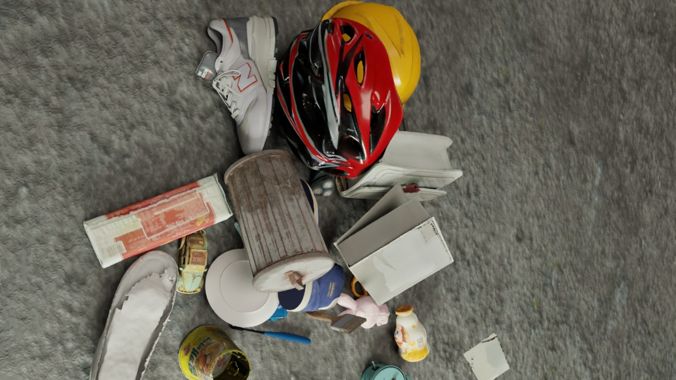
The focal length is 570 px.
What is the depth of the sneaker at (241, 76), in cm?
92.8
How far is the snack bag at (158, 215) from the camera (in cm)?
89.9
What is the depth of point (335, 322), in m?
0.99
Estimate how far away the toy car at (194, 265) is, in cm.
92.9
